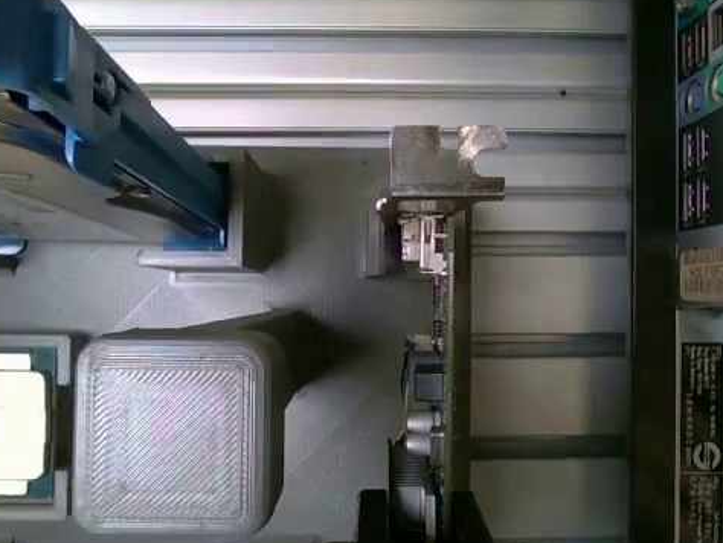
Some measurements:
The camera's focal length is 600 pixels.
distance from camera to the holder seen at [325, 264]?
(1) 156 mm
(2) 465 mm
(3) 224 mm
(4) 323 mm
3
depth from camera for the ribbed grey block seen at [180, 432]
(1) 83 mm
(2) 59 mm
1
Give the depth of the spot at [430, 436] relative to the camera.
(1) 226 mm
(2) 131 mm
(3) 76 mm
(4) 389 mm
2
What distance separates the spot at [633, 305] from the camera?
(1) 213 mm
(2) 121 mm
1
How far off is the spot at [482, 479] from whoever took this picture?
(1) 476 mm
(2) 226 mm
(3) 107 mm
2
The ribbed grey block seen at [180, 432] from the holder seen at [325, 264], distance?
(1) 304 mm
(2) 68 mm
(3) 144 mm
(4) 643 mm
3
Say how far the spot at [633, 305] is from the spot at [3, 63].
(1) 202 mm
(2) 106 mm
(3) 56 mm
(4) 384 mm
1
